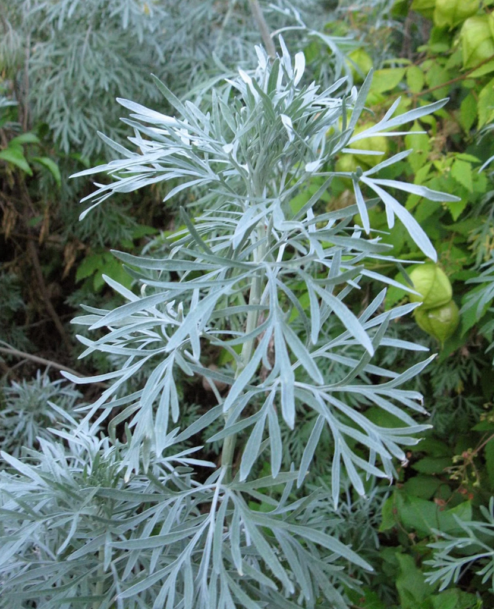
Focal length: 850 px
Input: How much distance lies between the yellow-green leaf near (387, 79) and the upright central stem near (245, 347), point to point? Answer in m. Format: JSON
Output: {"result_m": 0.280}
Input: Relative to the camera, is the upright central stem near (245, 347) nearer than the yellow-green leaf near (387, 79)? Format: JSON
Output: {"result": true}
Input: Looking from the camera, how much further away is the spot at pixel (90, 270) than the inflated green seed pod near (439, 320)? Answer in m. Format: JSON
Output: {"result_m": 0.177}
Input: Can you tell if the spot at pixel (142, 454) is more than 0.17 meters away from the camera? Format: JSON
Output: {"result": true}
